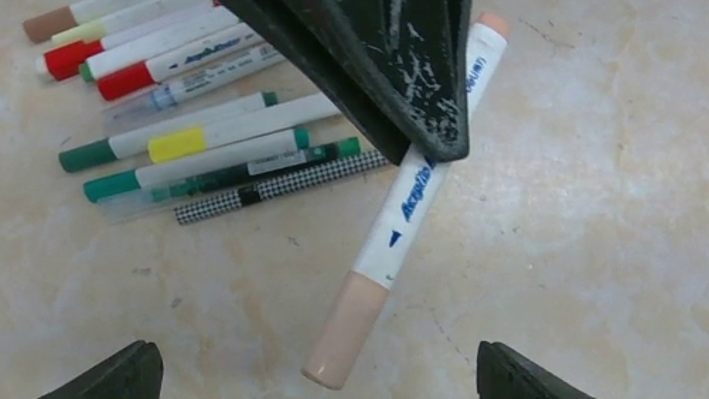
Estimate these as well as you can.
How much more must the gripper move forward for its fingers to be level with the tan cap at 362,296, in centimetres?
Along the tool axis, the tan cap at 362,296 sits beyond the tool tip by 2.0 centimetres.
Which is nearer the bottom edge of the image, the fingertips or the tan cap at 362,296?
The fingertips are nearer the bottom of the image than the tan cap at 362,296.
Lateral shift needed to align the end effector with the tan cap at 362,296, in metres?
I need to move sideways to line up with the tan cap at 362,296, and the move is 0.012 metres to the right.
